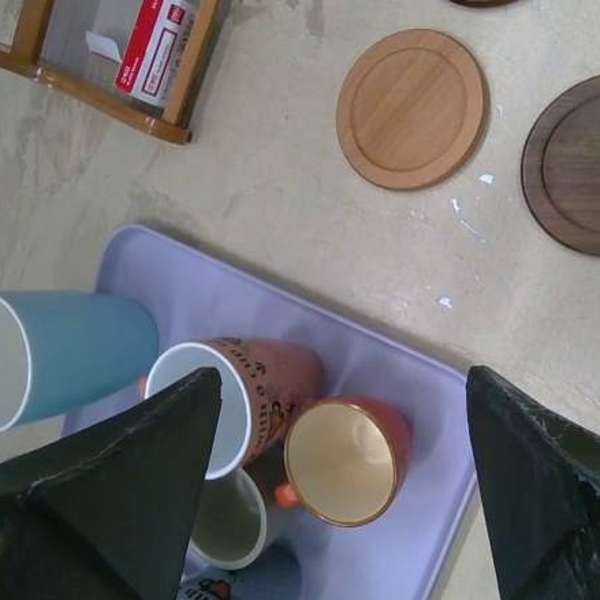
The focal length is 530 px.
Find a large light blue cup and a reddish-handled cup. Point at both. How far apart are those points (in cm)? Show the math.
Large light blue cup: pixel (29, 356), depth ≈ 28.8 cm
Reddish-handled cup: pixel (347, 442), depth ≈ 31.2 cm
Gap in the image plane ≈ 18.1 cm
Depth gap = 31.2 - 28.8 = 2.4 cm
Total distance = sqrt(gap in the image plane^2 + depth gap^2) = sqrt(18.1^2 + 2.4^2) = 18.3 cm
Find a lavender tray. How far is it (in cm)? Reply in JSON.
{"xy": [382, 565], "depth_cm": 31.9}
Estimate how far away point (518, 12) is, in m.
0.279
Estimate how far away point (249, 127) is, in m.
0.353
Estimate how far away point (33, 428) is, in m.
0.457
